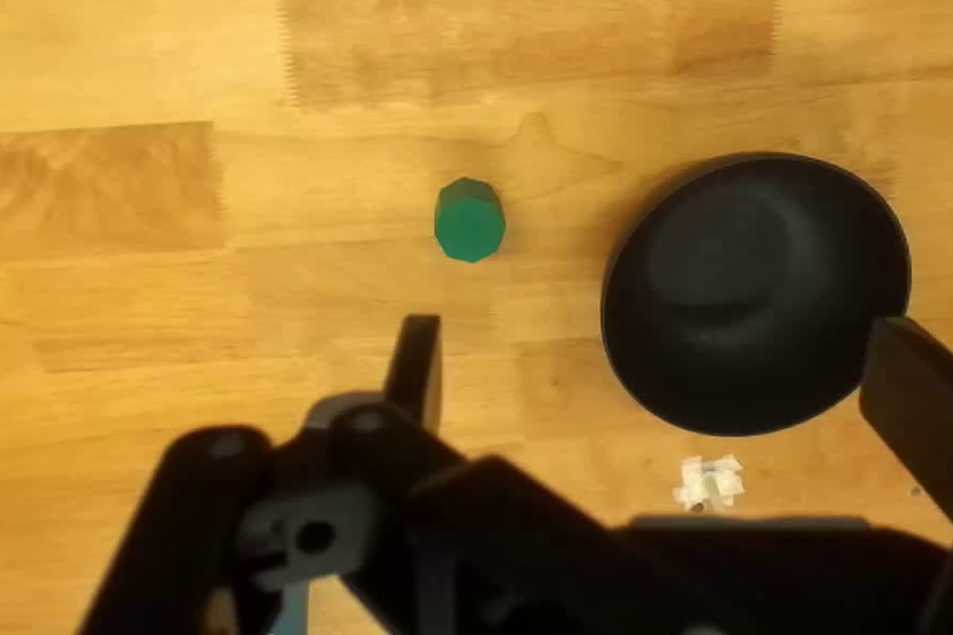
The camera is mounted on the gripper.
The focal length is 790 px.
(1) Grasp planning: width of the green block? Roughly is fine. Say it as you would aloud.
Solution: Four centimetres
